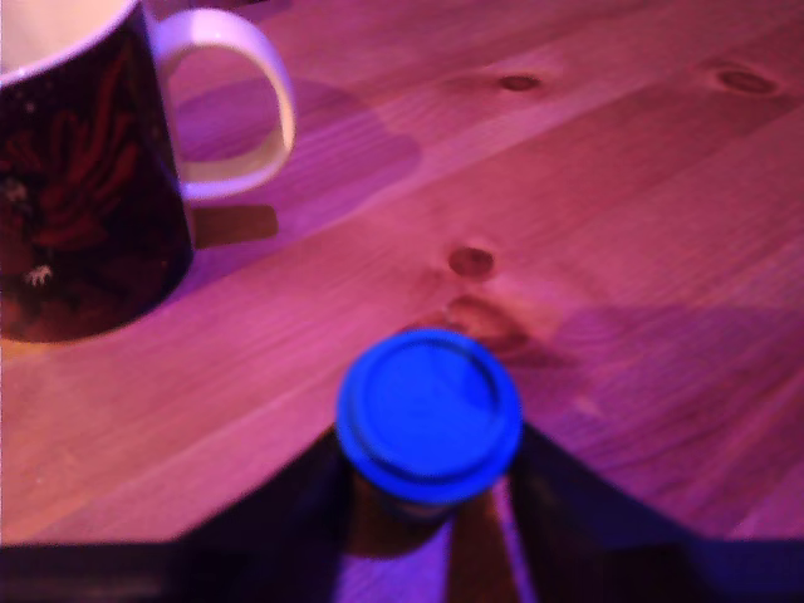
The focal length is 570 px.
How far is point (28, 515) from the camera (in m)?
0.129
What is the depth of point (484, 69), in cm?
24.8
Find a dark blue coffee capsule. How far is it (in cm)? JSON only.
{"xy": [429, 416], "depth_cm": 9.8}
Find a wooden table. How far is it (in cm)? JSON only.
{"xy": [627, 225], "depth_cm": 19.9}
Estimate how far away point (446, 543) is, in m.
0.133
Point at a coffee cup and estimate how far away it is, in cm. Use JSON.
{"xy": [77, 189], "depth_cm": 12.1}
